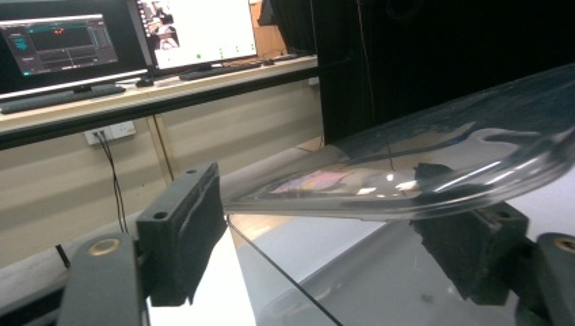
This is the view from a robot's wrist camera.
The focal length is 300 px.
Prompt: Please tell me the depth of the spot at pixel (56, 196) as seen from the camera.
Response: roughly 109.7 centimeters

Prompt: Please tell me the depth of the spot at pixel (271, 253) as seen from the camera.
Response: roughly 29.3 centimeters

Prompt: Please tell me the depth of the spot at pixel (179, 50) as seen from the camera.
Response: roughly 152.6 centimeters

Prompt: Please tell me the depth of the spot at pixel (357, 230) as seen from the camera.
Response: roughly 30.7 centimeters

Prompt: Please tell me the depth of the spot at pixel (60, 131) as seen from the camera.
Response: roughly 76.6 centimeters

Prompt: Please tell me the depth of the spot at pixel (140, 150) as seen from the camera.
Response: roughly 123.9 centimeters

